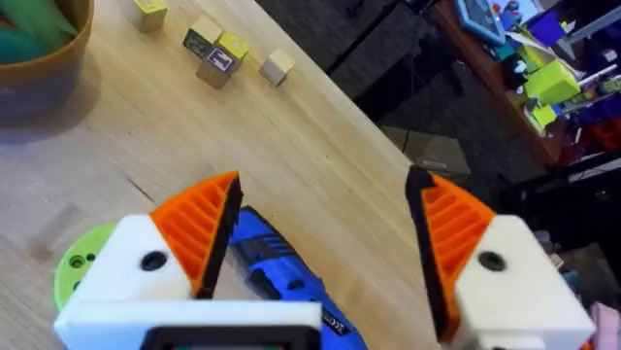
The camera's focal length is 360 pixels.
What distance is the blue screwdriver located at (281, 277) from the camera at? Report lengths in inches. 12.8 inches
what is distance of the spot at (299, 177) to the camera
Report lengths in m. 0.433 metres
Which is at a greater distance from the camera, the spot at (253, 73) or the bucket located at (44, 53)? the spot at (253, 73)
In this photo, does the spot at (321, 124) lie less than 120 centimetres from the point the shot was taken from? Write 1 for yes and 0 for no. 1
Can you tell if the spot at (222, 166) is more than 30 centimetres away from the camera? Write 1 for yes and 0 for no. 1
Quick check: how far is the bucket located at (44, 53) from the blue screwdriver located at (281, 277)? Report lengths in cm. 24.9 centimetres
